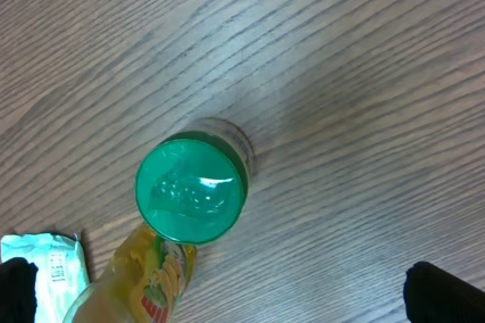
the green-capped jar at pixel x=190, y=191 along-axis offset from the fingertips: 0.109 meters
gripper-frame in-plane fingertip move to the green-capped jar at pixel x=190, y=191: 0.023 meters to the left; 0.042 meters down
